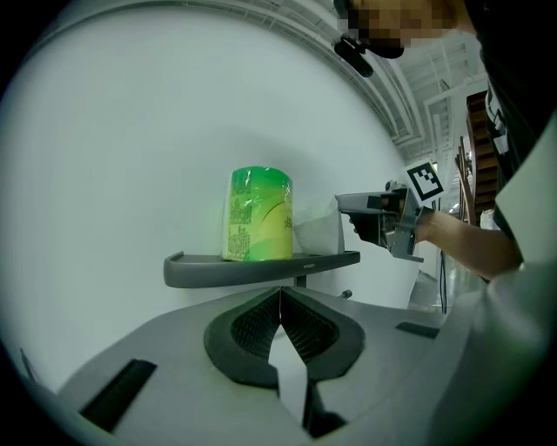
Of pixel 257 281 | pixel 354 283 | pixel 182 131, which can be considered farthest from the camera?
pixel 354 283

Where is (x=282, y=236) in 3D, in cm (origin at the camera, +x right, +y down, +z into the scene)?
(0.3, 1.5, 14.1)

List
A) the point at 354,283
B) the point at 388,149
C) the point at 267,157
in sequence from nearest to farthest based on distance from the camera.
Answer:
1. the point at 267,157
2. the point at 354,283
3. the point at 388,149

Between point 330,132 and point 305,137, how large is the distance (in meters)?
0.160

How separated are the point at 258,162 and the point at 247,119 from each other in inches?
4.28

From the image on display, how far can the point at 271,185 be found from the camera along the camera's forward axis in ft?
0.457

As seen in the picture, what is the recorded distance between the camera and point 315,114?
1.217 ft

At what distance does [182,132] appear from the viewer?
6.63 inches

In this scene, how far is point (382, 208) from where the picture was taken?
0.165 m

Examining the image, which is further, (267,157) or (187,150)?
(267,157)

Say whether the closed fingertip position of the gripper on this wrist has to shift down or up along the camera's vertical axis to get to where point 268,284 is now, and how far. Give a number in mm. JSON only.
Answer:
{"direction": "down", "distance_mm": 54}

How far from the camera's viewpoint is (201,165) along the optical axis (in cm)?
18.4

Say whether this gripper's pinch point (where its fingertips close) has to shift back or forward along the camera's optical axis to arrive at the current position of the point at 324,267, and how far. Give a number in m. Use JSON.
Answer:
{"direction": "forward", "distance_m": 0.051}

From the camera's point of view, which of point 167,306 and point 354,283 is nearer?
point 167,306

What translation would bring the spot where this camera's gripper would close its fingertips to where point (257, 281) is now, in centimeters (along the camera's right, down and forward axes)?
(-2.8, 0.2, 0.5)

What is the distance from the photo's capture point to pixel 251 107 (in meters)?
0.245

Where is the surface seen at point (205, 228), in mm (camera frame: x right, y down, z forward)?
(-109, 9, 180)

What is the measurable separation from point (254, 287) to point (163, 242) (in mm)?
155

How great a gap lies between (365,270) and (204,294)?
1.638 feet

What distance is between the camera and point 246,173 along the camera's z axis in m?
0.137

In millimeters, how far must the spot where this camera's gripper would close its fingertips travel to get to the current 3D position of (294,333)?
41

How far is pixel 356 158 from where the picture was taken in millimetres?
475

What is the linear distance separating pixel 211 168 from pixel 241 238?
142 millimetres

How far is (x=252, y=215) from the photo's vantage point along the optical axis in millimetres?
130

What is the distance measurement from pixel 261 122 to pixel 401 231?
34.1 cm

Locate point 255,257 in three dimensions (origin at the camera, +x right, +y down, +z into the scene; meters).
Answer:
(-0.023, 0.034, 0.126)

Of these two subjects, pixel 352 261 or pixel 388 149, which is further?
pixel 388 149
